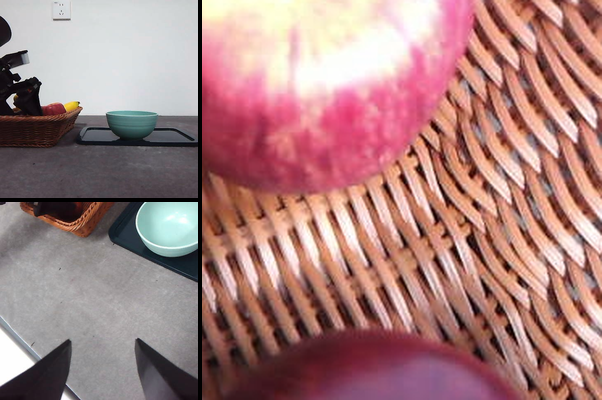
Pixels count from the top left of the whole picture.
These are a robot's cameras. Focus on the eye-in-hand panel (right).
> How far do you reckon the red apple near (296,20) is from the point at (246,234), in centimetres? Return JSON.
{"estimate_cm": 6.6}
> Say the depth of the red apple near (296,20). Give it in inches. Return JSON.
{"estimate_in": 4.7}
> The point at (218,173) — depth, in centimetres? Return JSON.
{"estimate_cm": 13.9}
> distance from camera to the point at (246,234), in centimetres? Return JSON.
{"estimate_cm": 16.9}
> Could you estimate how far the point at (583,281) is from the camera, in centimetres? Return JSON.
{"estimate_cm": 16.3}
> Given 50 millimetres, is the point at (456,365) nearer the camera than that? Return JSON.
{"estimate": false}
